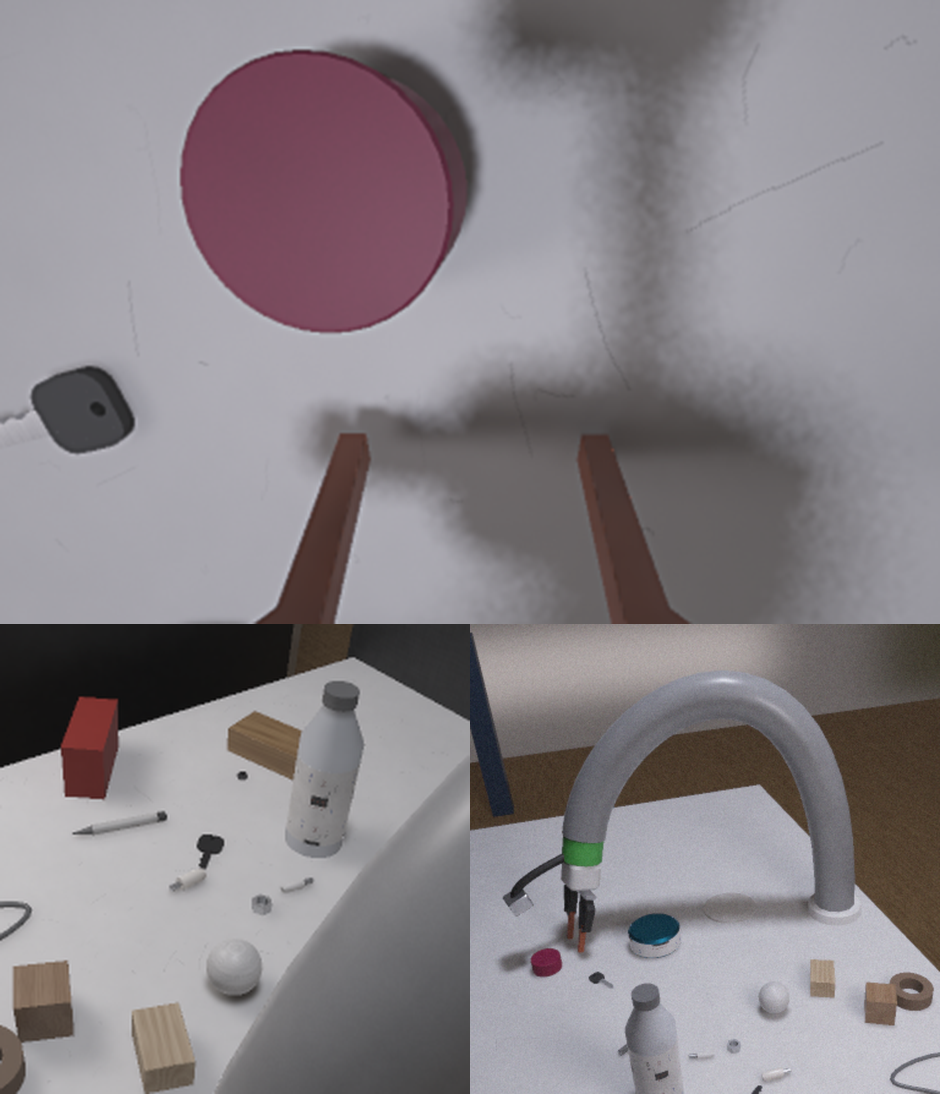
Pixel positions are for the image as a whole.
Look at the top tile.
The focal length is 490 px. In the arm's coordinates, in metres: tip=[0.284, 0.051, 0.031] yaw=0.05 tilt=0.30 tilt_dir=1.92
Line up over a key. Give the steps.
Key: pixel (64, 413)
Going straight down, the gripper lands at: (476, 434)
Error right in the image ≈ -0.101 m
Error up in the image ≈ 0.001 m
Image right, in the arm's axes = (cos(yaw), sin(yaw)) = (cos(0.05), sin(0.05)) = (0.999, 0.050)
Image up, in the arm's axes = (-sin(yaw), cos(yaw)) = (-0.050, 0.999)
Move = error right * image right + error up * image up = -0.101 * (0.999, 0.050) + 0.001 * (-0.050, 0.999) = (-0.101, -0.004) m
New position = tip + move = (0.284, 0.051) + (-0.101, -0.004) = (0.183, 0.047) m
Distance to move = sqrt((-0.101)^2 + (-0.004)^2) = 0.101 m
Already lined up (within 0.02 m)? 0.101 >= 0.02, so no
